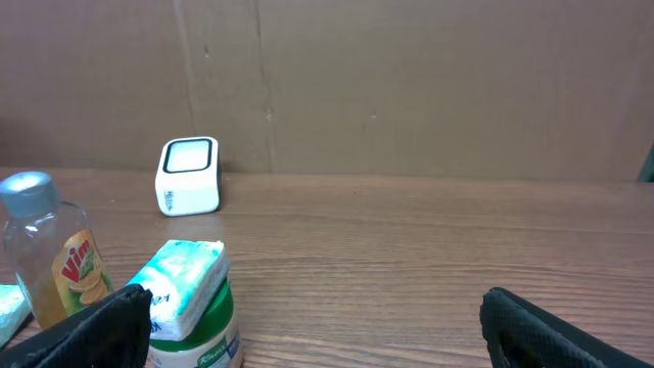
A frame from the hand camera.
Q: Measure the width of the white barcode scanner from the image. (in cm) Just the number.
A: 9.3
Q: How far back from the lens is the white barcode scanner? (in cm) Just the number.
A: 49.1
